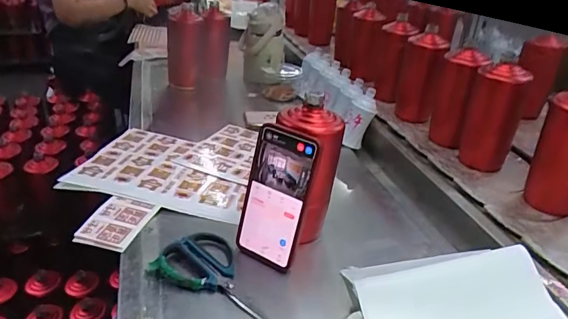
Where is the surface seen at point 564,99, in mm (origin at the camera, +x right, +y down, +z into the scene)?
(409, -88, 627)

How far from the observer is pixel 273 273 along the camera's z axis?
1.741 ft

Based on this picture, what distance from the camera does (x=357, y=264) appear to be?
1.828 feet

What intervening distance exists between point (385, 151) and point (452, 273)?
16.14 inches

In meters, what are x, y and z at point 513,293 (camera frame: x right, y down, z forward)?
(0.252, 0.147, 0.474)

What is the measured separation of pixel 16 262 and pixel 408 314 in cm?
104.4

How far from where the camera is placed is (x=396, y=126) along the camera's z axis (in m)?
0.933

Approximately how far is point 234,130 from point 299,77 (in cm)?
31.1

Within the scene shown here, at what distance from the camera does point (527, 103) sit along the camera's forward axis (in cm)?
98.9

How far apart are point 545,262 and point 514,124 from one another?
30.9 cm

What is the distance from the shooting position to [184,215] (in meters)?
0.609

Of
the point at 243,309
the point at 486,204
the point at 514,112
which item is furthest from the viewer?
the point at 514,112

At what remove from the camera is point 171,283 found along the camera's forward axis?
19.22 inches

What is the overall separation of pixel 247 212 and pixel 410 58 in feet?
1.980

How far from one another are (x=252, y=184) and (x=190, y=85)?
1.807 ft

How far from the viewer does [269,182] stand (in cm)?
51.9

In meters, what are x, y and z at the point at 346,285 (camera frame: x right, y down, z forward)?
(0.076, 0.152, 0.520)

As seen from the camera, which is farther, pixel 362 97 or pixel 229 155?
pixel 362 97

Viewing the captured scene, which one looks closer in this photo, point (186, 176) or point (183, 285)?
point (183, 285)

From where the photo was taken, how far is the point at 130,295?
46.9cm

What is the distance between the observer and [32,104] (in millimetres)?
1425

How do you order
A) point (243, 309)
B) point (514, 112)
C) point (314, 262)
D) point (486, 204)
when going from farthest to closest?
point (514, 112) > point (486, 204) > point (314, 262) > point (243, 309)

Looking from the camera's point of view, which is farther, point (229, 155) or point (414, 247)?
point (229, 155)
